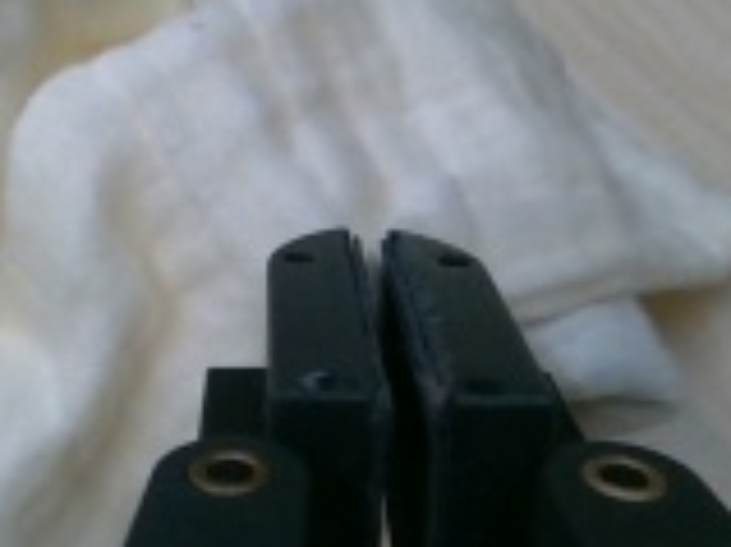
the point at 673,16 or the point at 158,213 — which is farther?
the point at 673,16

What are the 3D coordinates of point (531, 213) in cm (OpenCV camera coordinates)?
(1.9, -0.7, 12.1)

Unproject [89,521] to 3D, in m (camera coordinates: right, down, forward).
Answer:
(-0.027, 0.024, 0.097)

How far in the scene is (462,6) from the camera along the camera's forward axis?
0.133 metres

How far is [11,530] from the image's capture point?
0.303ft

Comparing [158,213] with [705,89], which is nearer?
[158,213]

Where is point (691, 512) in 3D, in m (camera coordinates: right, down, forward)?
(0.021, 0.015, 0.068)

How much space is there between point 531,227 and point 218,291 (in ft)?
0.131

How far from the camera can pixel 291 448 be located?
0.074 metres

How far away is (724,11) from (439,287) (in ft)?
0.410

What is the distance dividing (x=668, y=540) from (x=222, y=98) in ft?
0.214

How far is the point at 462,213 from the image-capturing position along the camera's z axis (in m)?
0.119

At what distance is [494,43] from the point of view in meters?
0.132

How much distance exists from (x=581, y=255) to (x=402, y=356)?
45mm

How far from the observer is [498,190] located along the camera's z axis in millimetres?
121

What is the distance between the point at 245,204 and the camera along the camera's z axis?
106mm

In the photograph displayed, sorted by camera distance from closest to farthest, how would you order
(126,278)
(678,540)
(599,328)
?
1. (678,540)
2. (126,278)
3. (599,328)

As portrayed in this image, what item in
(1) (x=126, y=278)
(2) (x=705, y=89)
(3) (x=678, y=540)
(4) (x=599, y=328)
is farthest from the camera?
(2) (x=705, y=89)

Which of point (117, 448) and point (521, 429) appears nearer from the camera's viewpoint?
point (521, 429)

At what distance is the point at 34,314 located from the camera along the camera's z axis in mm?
95

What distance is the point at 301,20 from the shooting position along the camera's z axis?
0.117 metres

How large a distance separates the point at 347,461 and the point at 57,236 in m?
0.039
